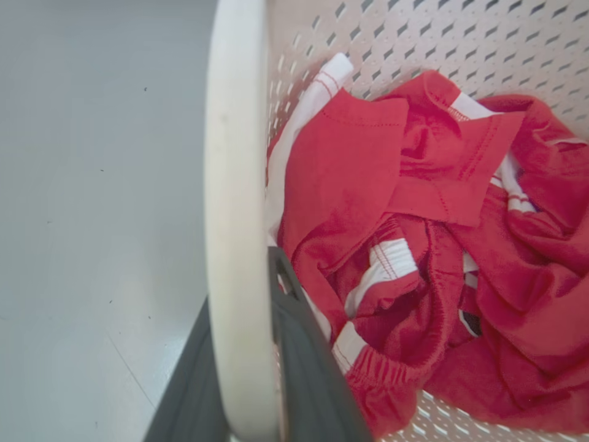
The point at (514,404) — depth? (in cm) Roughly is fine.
18 cm
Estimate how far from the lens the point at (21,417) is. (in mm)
170 mm
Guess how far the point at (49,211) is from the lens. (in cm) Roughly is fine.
19 cm
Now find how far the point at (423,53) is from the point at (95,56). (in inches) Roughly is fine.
9 in
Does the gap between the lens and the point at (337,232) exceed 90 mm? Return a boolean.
True
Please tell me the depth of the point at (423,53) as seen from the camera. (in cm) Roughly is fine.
18 cm
